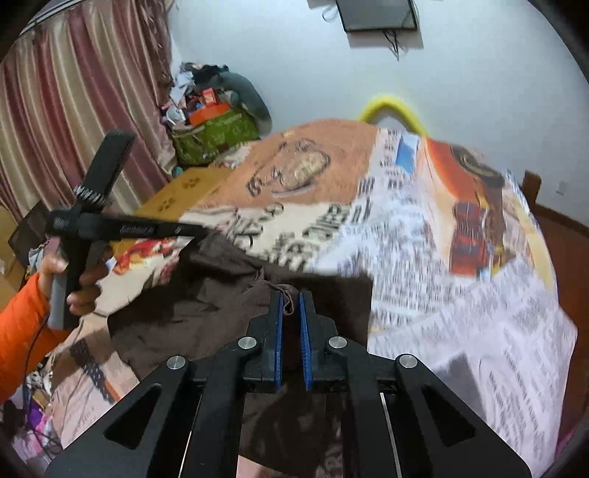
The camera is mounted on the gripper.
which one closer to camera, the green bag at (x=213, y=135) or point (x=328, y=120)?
It's point (x=328, y=120).
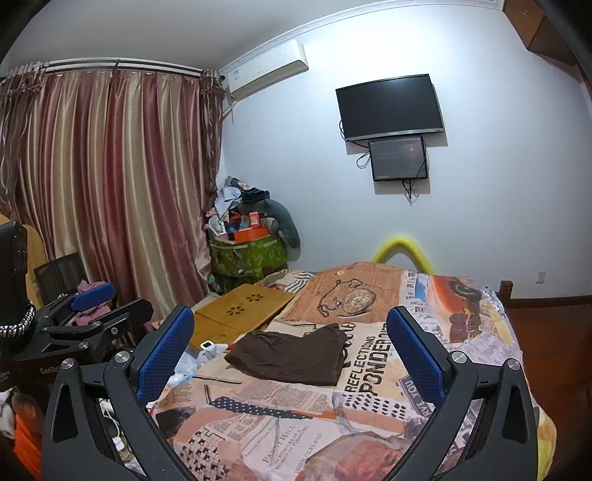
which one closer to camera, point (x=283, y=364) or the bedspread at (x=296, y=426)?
It's the bedspread at (x=296, y=426).
